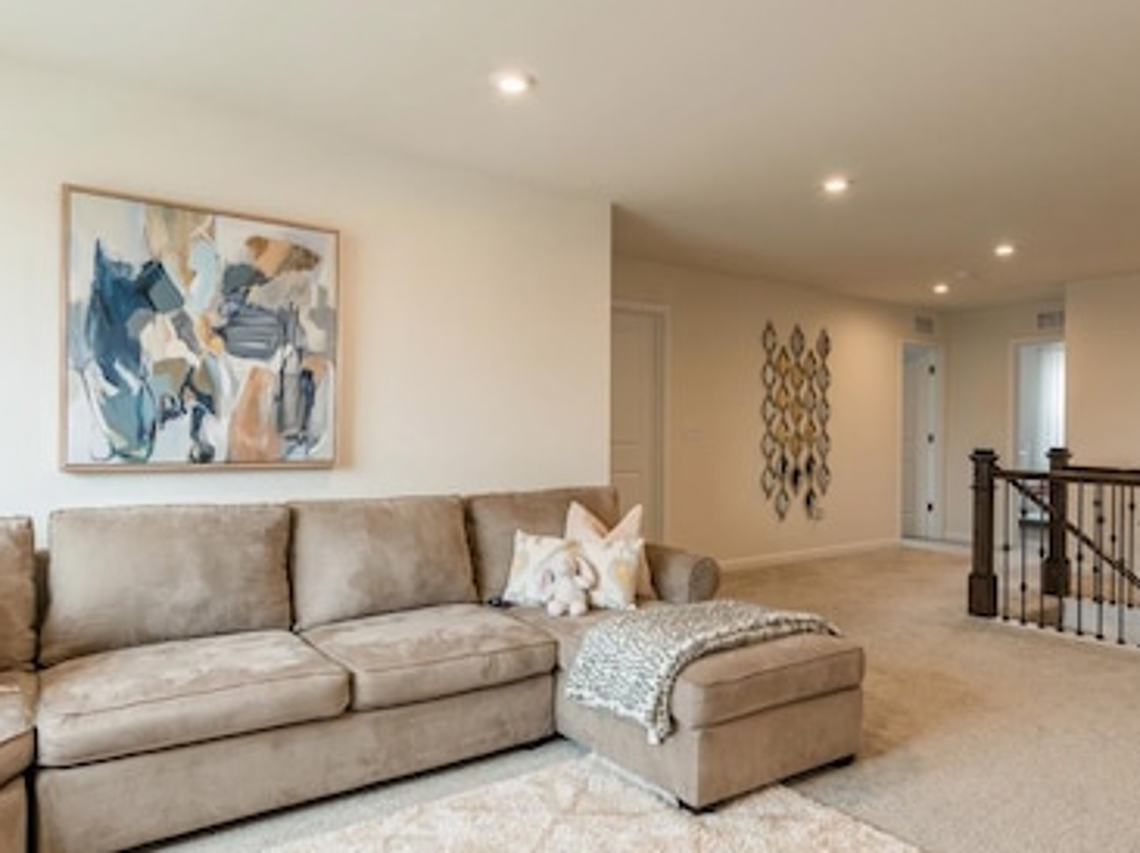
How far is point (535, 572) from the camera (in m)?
3.369
